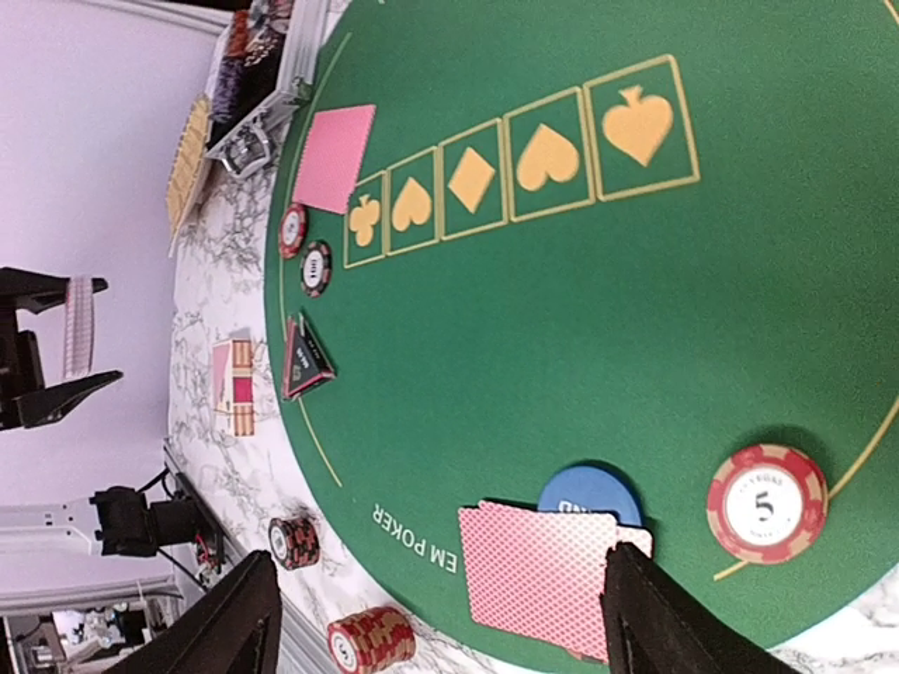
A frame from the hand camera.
**Question:** Along the approach vector, what's the offset from the TCP to the blue marker button? (in centimetres) Reply in plain English. It may not be in the frame, in which case answer 'not visible'.
**Answer:** Ignoring sideways offset, the blue marker button is ahead of the fingertips along the gripper's axis by 7.0 cm.

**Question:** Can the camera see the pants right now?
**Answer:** No

**Question:** Operator check: the red-white chip at [766, 503] left or right of TCP? Reply in plain English. It may not be in the frame, in which case answer 'not visible'.
**Answer:** The side of the gripper that the red-white chip at [766, 503] is on is the right.

